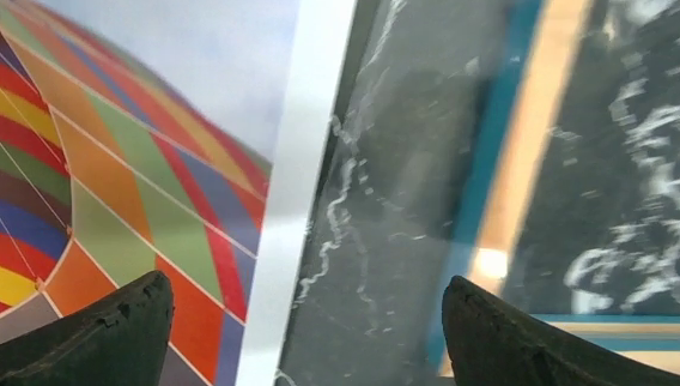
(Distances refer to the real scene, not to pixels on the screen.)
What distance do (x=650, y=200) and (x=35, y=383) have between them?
232 millimetres

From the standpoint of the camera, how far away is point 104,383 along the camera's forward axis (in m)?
0.099

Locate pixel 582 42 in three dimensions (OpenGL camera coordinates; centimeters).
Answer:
(8.6, 5.3, -19.0)

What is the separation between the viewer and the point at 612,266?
234mm

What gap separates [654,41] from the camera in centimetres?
19.4

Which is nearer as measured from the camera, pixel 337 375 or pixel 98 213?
pixel 98 213

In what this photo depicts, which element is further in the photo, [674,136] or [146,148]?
[674,136]

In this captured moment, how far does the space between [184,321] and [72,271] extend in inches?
1.85

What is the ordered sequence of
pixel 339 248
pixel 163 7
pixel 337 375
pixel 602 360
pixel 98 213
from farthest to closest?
1. pixel 337 375
2. pixel 339 248
3. pixel 98 213
4. pixel 163 7
5. pixel 602 360

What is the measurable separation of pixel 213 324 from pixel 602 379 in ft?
0.526

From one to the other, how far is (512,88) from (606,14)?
46 millimetres

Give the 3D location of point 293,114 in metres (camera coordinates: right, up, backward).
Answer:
(-0.016, 0.027, -0.178)

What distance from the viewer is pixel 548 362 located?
86 millimetres

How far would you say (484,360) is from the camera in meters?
0.115

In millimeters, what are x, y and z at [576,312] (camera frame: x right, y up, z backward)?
(109, -55, -241)

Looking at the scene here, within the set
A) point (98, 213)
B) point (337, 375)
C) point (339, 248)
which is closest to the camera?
point (98, 213)

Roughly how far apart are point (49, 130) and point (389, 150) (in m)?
0.117

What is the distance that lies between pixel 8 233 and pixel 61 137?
43mm

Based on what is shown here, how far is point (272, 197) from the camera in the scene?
0.189 meters

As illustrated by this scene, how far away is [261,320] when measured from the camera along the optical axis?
209mm

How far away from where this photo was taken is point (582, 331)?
237 mm

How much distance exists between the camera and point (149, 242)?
0.616 feet

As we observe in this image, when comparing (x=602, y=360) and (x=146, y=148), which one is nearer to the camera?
(x=602, y=360)
